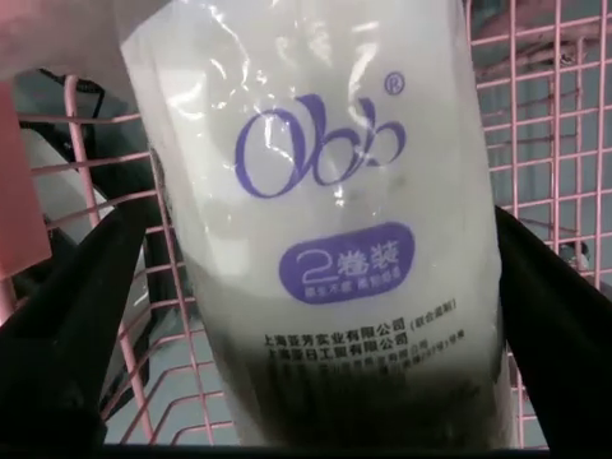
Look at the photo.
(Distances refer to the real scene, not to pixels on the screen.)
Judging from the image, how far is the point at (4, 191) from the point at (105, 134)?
Approximately 64.1 cm.
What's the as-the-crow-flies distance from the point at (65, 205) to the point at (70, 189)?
The distance is about 3.0 cm.
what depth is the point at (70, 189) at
Looks like 59.5 cm.
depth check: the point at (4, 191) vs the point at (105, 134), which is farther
My answer is the point at (105, 134).
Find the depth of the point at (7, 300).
12.1 cm.
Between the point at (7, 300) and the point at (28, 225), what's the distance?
That's roughly 2.7 cm.
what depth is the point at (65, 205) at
Depth: 60.5 cm.
